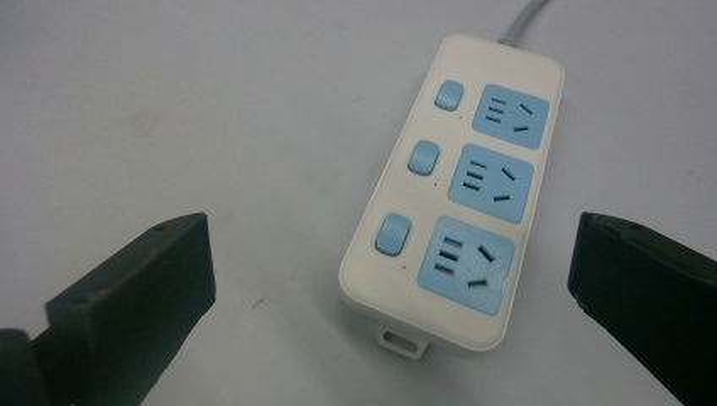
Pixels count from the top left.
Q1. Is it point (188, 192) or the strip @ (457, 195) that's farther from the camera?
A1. Point (188, 192) is the more distant one.

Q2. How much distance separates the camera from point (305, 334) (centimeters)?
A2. Estimated at 16.8 centimeters.

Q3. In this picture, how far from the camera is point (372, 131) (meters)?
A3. Point (372, 131) sits about 0.217 meters away.

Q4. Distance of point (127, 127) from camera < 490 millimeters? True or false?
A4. true

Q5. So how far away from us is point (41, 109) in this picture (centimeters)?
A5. Estimated at 22.6 centimeters.

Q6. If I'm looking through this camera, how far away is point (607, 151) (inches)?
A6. I'd estimate 8.3 inches.

